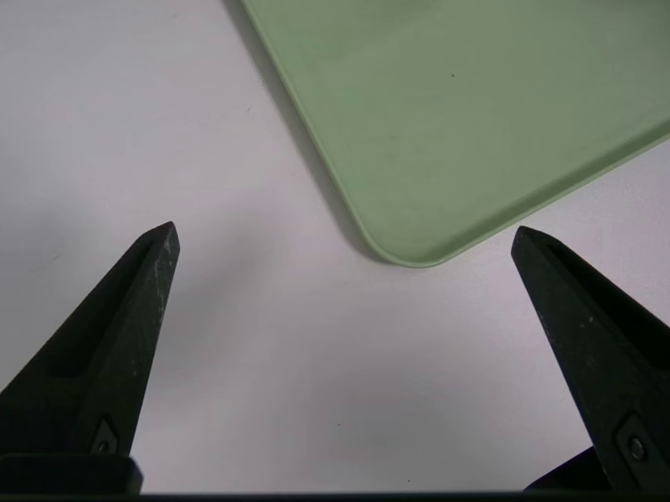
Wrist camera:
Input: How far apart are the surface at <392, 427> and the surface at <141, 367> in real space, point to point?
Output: roughly 18.7 cm
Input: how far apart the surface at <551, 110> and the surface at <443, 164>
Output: About 7.3 cm, straight-line.
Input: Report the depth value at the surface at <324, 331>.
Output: About 24.3 cm.
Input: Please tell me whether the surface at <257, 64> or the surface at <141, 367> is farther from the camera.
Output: It would be the surface at <257, 64>.
